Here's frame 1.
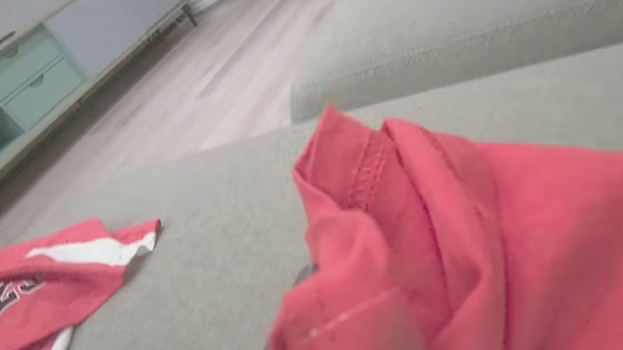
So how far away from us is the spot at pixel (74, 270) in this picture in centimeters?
Approximately 30.8 centimeters.
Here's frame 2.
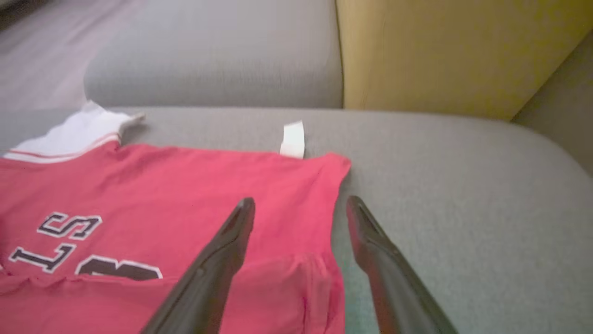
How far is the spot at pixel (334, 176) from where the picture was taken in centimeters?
Approximately 20.7 centimeters.
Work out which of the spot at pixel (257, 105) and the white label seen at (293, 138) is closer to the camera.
The white label seen at (293, 138).
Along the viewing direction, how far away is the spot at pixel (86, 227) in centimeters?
Approximately 19.7 centimeters.
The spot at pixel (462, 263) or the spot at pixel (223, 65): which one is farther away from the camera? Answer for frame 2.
The spot at pixel (223, 65).
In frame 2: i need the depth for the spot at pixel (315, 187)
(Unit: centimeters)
Approximately 20.9 centimeters.
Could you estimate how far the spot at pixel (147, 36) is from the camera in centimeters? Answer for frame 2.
Approximately 47.2 centimeters.
